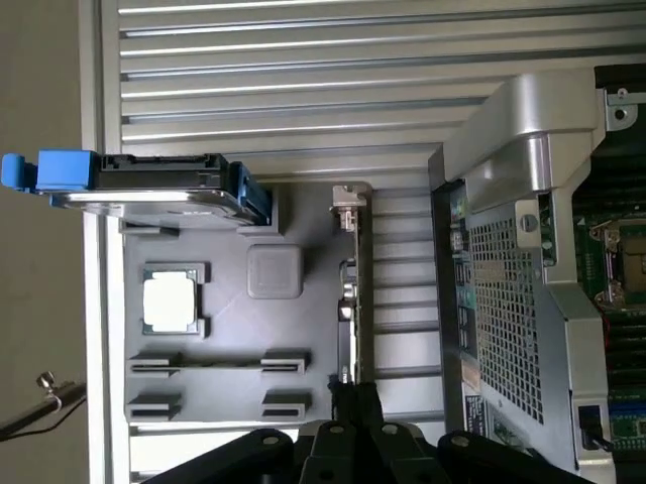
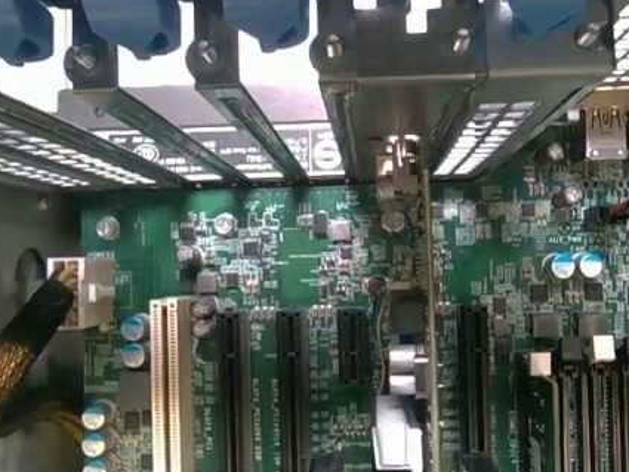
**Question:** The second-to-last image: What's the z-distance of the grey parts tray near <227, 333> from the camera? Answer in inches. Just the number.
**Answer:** 13.6

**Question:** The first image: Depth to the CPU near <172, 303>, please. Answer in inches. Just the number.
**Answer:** 13.2

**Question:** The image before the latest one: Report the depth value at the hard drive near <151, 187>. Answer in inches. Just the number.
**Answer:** 7.9

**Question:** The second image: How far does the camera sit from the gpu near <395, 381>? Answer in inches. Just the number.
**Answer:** 5.6

